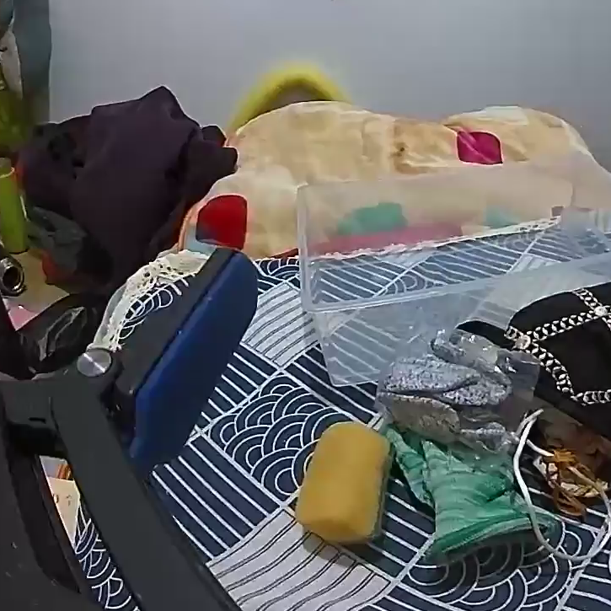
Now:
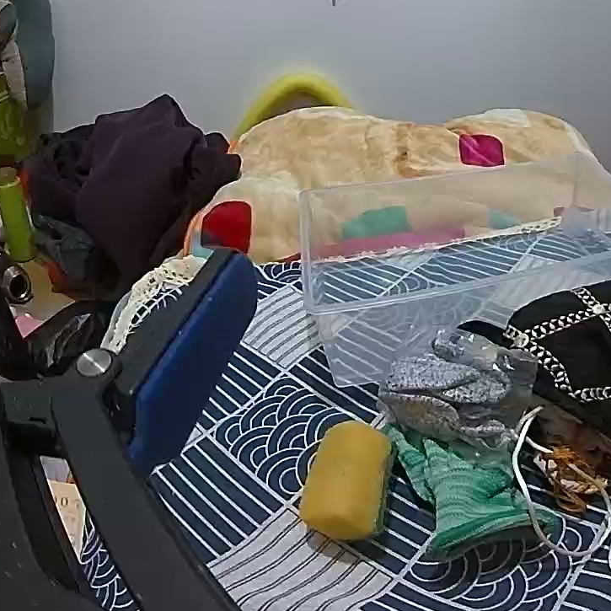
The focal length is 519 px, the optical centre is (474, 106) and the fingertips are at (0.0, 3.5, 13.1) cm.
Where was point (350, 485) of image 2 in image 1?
[347, 486]
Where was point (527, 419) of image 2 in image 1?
[528, 421]
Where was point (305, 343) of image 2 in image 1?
[301, 341]
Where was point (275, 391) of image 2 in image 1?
[270, 390]
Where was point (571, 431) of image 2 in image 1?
[572, 434]
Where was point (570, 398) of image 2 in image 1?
[572, 401]
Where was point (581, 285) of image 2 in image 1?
[583, 286]
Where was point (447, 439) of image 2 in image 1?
[446, 441]
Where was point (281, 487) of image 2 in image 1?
[277, 488]
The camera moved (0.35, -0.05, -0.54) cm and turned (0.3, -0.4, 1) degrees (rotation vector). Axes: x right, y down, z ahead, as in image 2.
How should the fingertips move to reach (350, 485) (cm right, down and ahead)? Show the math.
Match in image 1: (347, 486)
Lens distortion: too large to triangulate
Depth ≈ 18.8 cm
Right of the camera ≈ -5.7 cm
Down from the camera ≈ 17.5 cm
From the fingertips = (right, down, depth) - fingertips = (-5.7, 17.5, 18.8) - (0.0, 3.5, 13.1) = (-5.7, 14.0, 5.7) cm
Would closing now pinch that exact spot? no
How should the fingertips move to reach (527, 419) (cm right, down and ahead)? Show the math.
Match in image 1: (528, 421)
Lens distortion: significant, but it mostly cancels in the depth
Without the rotation = (528, 421) rotated by (-0.3, 0.4, -1) degrees = (537, 424)
Parallax in x = 537 - 527 = 10 px
Pixels from centre = 537 - 474 = 63 px
Depth = (focal length × move right - pixels from centre × move ahead) / parallax = (519 × 0.35 - 63 × (-0.54)) / 10 = (181.65 - (-34.02)) / 10 = 215.67 / 10 = 21.6 cm
Right of the camera ≈ 2.6 cm
Down from the camera ≈ 15.0 cm
From the fingertips = (right, down, depth) - fingertips = (2.6, 15.0, 21.6) - (0.0, 3.5, 13.1) = (2.6, 11.5, 8.5) cm
Would closing now pinch that exact spot? no
